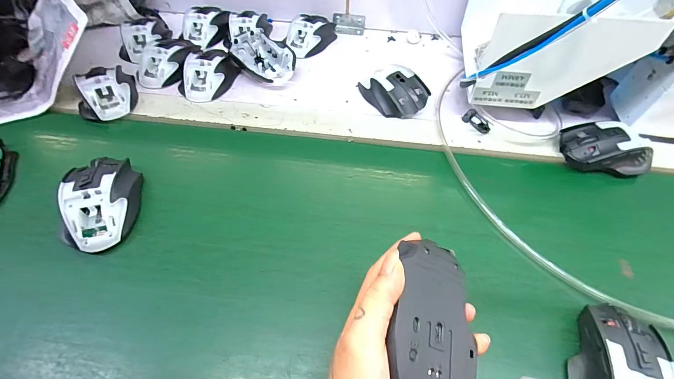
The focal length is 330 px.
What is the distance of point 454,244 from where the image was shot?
356mm

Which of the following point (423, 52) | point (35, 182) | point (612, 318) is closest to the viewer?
point (612, 318)

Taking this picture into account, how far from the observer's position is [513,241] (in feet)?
1.167

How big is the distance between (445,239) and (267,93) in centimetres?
33.0

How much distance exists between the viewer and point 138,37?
54.0cm

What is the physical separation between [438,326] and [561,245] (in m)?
0.234

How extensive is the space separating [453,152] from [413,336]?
0.939 ft

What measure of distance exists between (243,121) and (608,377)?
1.526 ft

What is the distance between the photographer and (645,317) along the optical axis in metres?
0.300

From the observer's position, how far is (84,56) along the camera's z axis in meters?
0.536

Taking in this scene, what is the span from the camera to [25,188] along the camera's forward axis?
1.269ft

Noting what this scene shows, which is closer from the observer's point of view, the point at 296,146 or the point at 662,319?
the point at 662,319

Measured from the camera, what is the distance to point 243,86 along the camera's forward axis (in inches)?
19.87

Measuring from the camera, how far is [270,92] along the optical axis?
1.640 ft

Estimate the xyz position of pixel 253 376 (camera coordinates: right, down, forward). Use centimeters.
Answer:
(-7.0, 15.8, 27.7)

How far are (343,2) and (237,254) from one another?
1.596 ft

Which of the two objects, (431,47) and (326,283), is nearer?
(326,283)

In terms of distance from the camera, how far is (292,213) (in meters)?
0.374

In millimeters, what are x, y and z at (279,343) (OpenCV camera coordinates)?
(-51, 138, 295)

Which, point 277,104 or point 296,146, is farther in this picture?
point 277,104

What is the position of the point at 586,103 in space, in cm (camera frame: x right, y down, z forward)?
(36.7, -12.7, 48.4)

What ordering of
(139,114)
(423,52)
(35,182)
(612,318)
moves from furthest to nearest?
(423,52) → (139,114) → (35,182) → (612,318)

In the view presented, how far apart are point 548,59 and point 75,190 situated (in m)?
0.546
